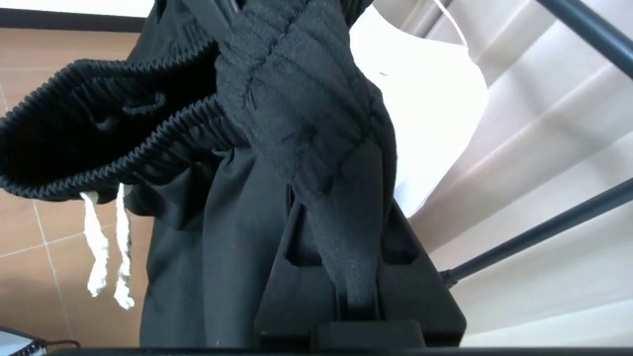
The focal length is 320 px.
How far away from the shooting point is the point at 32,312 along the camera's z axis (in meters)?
0.858

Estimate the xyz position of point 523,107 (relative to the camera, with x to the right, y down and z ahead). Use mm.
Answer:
(408, -137, 625)

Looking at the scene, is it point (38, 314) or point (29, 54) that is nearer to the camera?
point (38, 314)

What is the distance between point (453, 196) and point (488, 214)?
107 millimetres

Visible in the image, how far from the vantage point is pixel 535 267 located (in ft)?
2.307

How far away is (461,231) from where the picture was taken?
0.753 meters

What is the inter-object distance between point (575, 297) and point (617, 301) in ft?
0.205

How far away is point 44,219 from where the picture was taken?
1.001m

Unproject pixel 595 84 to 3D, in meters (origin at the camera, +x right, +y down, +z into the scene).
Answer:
(0.478, -0.158, 0.542)

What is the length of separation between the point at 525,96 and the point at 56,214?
134.3 centimetres

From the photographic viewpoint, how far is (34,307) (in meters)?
0.867

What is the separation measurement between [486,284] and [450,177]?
11.37 inches

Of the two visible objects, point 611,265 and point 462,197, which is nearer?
point 611,265

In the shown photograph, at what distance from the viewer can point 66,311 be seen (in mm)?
896

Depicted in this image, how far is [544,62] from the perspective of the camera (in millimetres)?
569

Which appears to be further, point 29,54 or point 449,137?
point 29,54

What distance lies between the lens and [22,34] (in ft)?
4.425

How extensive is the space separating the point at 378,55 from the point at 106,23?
60.66 inches

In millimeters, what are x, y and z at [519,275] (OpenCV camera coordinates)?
(471, 228, 734)

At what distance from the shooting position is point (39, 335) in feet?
2.742

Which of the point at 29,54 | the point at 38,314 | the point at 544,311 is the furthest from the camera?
the point at 29,54

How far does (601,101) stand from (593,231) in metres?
0.249

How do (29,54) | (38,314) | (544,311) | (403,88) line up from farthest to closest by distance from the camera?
(29,54)
(38,314)
(544,311)
(403,88)
